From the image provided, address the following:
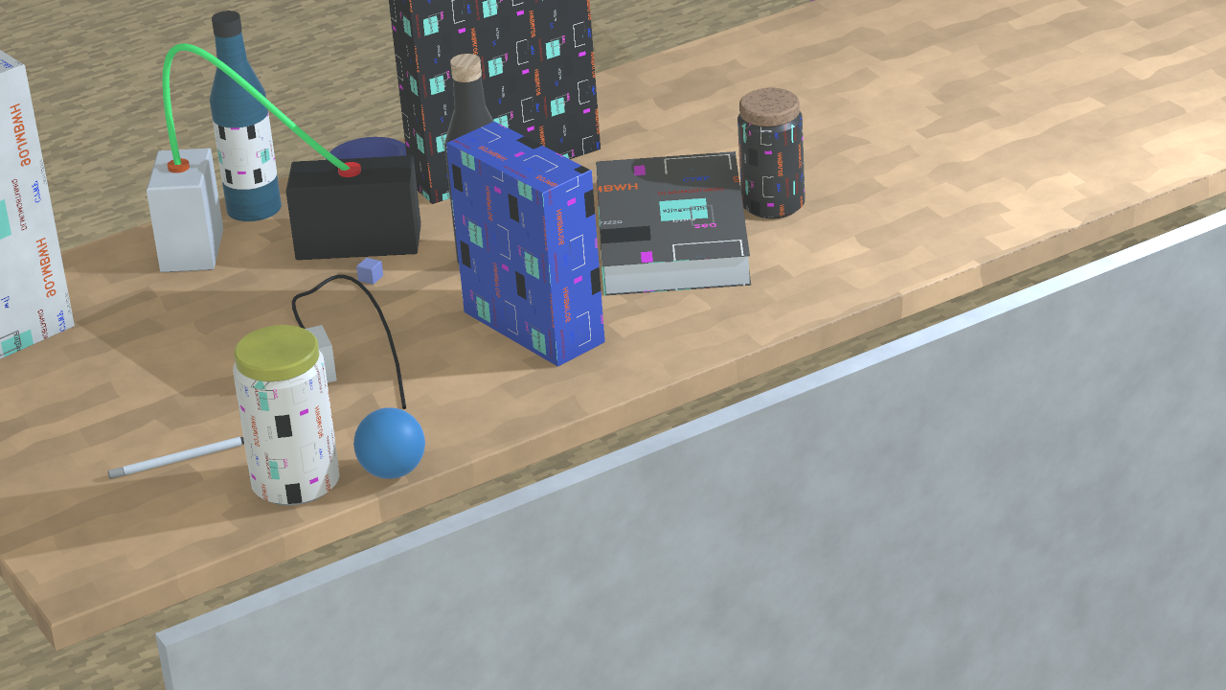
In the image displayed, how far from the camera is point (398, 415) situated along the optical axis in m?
2.736

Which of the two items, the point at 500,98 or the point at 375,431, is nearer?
the point at 375,431

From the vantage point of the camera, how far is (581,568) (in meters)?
2.425

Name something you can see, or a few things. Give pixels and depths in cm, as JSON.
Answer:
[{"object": "jar", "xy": [771, 152], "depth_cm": 307.8}, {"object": "cube", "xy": [370, 270], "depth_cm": 305.6}]

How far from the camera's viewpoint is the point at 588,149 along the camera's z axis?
3273 mm

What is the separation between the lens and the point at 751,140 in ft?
10.098

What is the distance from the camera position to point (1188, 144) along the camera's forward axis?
10.519ft

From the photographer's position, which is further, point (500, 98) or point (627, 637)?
point (500, 98)

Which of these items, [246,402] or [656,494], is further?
[246,402]

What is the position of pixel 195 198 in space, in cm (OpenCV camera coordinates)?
(-43.4, -15.2, 306.4)

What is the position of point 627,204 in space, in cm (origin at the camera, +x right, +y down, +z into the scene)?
(1.6, -14.8, 310.1)

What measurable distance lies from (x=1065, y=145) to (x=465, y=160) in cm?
72.4

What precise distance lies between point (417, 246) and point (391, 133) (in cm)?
170.6

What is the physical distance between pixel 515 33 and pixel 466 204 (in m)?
0.309

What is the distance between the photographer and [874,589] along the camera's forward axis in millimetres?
2626

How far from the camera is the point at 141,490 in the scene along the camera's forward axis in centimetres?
277.4

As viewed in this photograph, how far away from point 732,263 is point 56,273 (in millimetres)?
687

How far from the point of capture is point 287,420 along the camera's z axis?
268.0 centimetres
